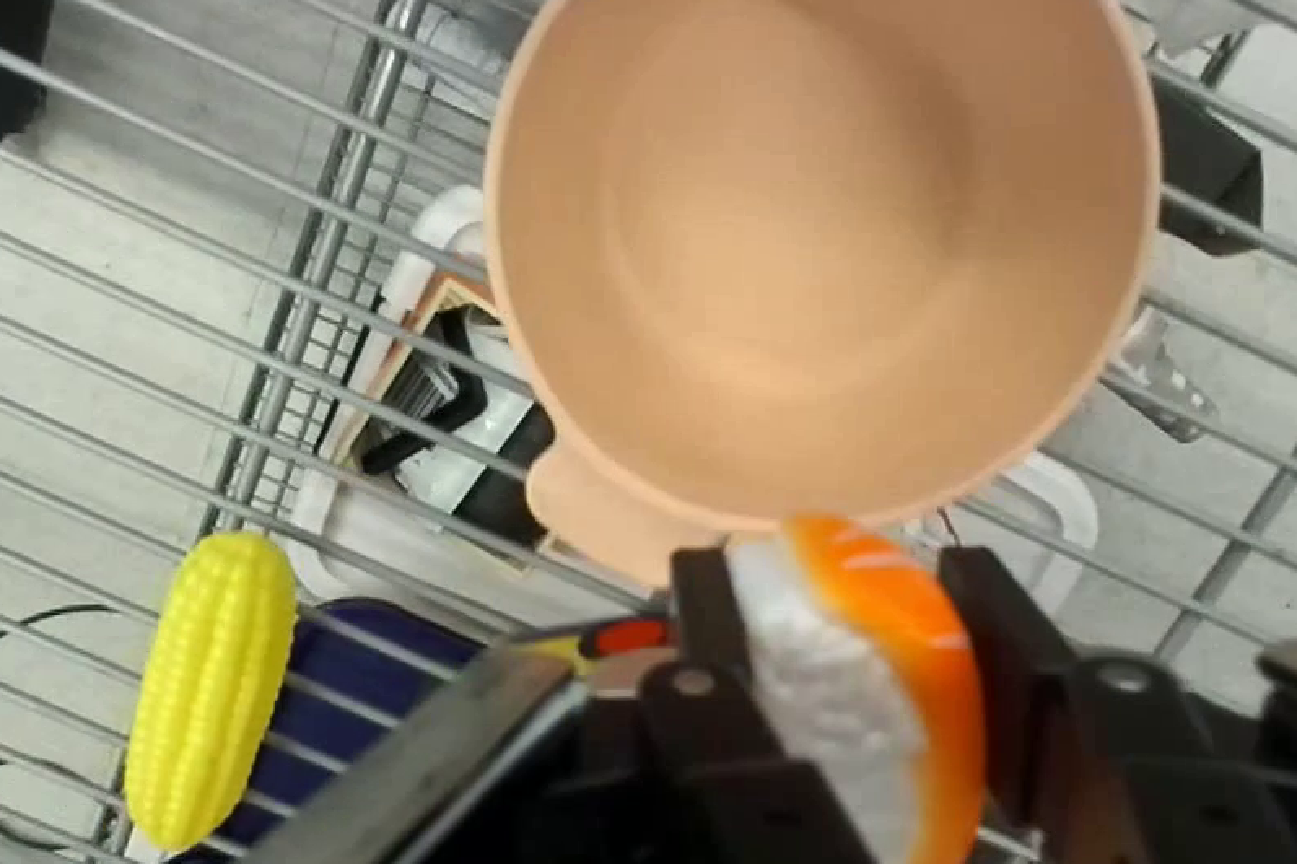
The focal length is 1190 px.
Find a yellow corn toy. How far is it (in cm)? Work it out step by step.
Location: (223, 633)
Edge pixels: (143, 671), (273, 710)
Size in pixels = sqrt((273 - 143)**2 + (710 - 671)**2) = 136 px
Physical size ~ 3.1 cm
Distance from the camera = focal length * physical size / size in pixels = 1190 * 3.1 / 136 = 27.1 cm
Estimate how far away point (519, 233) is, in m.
0.227
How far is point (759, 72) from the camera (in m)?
0.242
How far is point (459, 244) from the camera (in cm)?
65.4
